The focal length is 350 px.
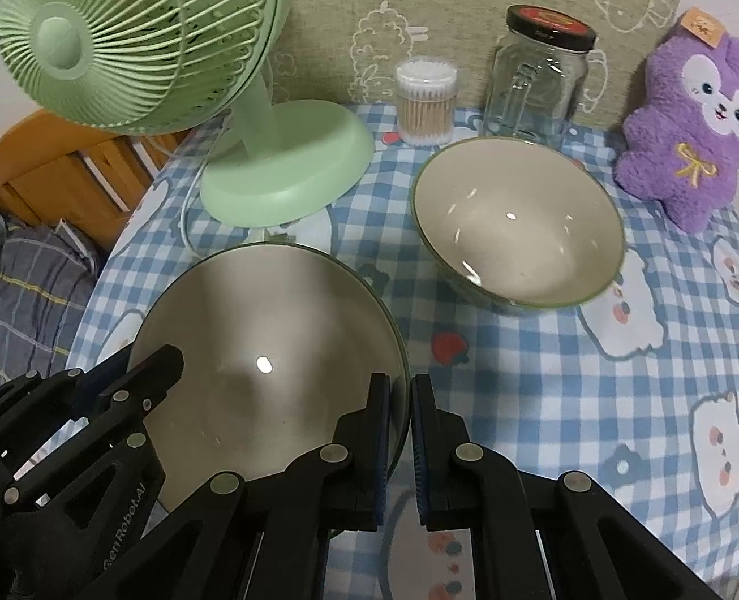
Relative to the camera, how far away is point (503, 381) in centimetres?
19.6

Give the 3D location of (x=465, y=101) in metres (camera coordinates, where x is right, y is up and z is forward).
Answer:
(0.098, 0.211, 0.316)

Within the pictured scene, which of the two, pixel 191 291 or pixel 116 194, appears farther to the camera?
pixel 116 194

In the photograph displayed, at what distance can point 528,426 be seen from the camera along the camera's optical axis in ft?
0.595

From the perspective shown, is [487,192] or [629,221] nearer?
[487,192]

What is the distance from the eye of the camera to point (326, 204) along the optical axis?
10.74 inches

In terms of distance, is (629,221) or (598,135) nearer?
(629,221)

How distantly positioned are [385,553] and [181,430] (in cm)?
12.6

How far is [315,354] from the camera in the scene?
0.163 metres

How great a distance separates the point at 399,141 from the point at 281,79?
16.2 centimetres

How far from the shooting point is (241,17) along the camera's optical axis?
0.352 feet

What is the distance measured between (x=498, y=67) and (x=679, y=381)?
0.276 metres

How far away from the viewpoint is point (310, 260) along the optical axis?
0.145m

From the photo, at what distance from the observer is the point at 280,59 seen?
0.301m

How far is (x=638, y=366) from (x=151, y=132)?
0.363 metres

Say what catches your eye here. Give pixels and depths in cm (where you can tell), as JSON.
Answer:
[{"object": "purple plush toy", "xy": [695, 117]}, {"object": "green desk fan", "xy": [134, 21]}, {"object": "cotton swab tub", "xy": [426, 100], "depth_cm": 25.3}, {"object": "glass jar", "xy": [539, 78]}]

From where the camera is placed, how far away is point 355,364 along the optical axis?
0.494 ft

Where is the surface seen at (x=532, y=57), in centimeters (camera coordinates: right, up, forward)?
(11.3, 17.5, 18.5)
